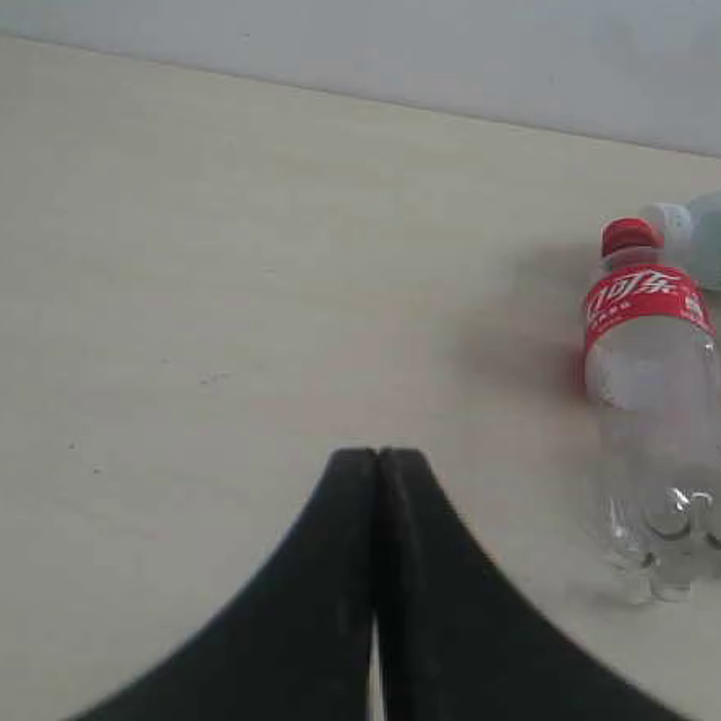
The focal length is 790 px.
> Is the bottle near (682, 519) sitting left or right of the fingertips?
Right.
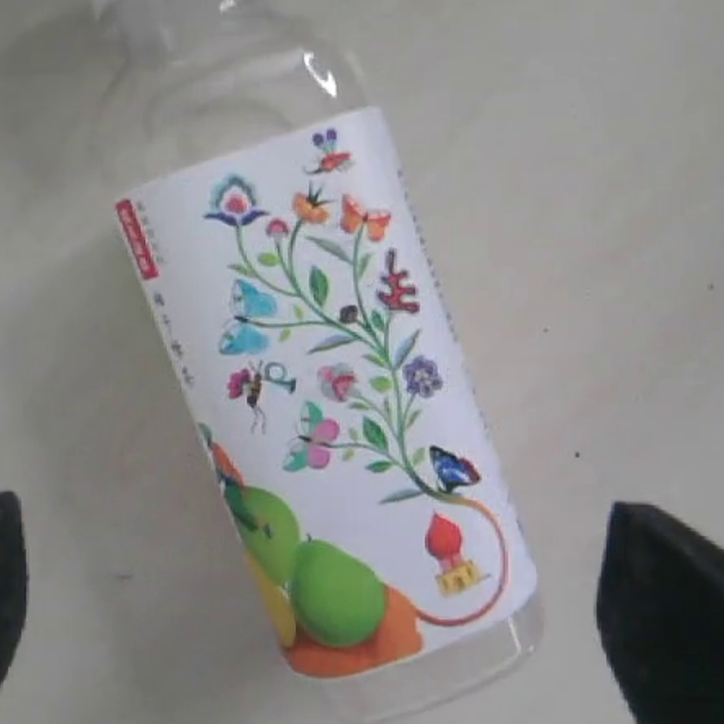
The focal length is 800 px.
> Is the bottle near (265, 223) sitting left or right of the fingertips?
Left.
